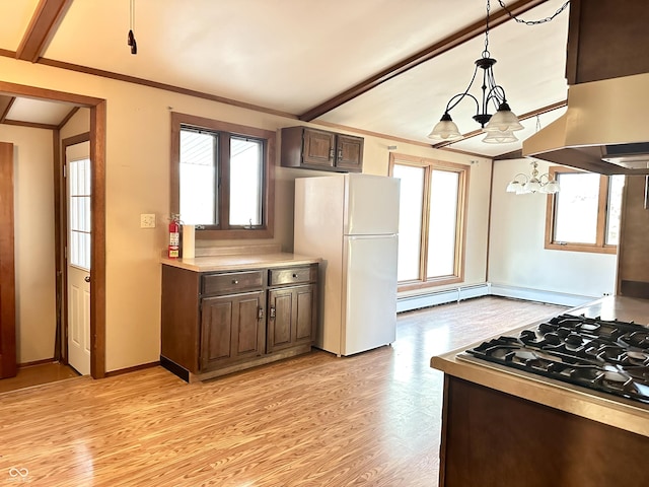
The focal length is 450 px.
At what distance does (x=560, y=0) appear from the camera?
3.25 meters

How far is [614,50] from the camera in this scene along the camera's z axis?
1.42m

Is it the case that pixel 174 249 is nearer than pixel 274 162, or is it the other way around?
pixel 174 249

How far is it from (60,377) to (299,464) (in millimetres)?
2727

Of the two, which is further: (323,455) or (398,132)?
(398,132)

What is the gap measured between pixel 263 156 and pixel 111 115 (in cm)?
146

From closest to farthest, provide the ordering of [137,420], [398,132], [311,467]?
1. [311,467]
2. [137,420]
3. [398,132]

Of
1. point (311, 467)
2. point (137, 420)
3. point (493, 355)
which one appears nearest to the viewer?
point (493, 355)

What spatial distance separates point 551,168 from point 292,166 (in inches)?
171

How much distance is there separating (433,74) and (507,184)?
12.1 ft

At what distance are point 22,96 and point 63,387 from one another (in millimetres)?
2073

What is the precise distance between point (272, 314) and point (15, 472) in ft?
6.51

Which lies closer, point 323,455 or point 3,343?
point 323,455

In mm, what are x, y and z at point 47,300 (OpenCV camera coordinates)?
(-2707, 559, 4367)

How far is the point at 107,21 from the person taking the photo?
2779mm

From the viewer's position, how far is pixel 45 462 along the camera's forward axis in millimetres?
2346

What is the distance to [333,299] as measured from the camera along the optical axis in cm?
415

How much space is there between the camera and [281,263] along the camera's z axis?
149 inches

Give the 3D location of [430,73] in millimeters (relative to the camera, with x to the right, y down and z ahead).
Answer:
(987, -1582, 4168)

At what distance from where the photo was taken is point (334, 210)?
411 centimetres

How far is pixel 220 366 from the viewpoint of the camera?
3.52 m

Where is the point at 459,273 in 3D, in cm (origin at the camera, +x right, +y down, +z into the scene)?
(215, 47, 710)

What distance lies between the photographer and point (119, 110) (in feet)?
11.2
